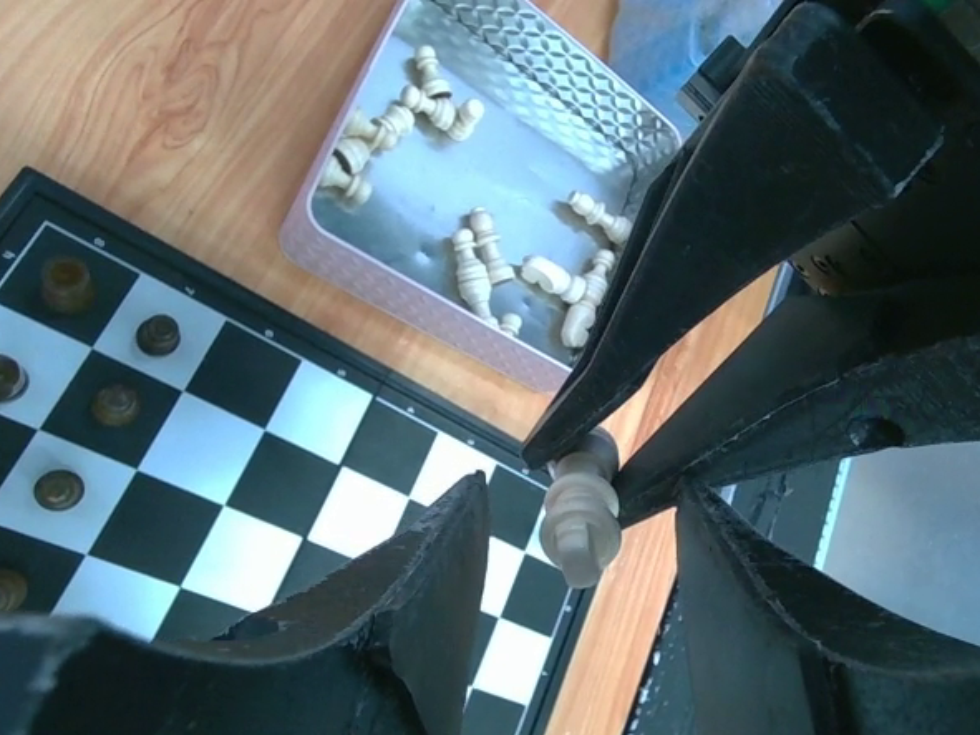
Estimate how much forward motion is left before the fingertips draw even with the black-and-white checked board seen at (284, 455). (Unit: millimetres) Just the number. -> 99
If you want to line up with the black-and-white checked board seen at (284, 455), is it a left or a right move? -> left
